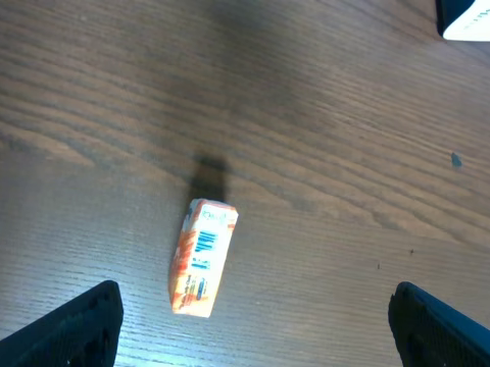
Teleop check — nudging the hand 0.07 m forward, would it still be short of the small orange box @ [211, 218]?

Yes

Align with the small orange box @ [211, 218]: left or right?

Left

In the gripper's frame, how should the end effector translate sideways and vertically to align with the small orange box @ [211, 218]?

0.027 m to the left, 0.044 m down

